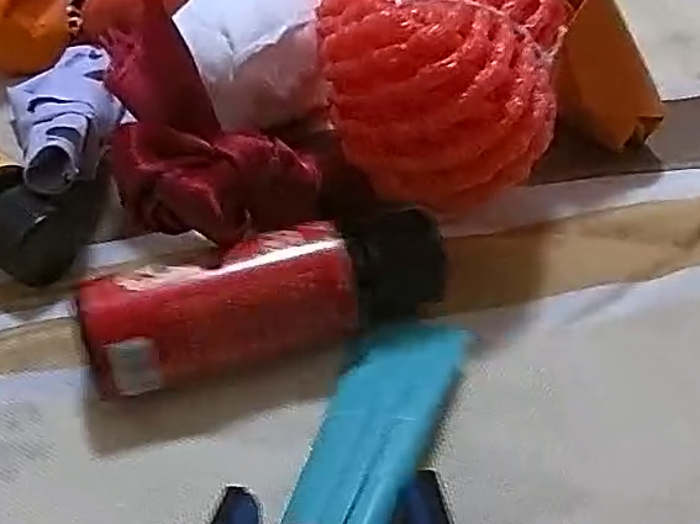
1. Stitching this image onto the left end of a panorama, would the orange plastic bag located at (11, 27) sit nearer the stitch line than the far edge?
no
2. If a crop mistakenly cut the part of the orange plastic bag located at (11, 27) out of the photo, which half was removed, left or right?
left
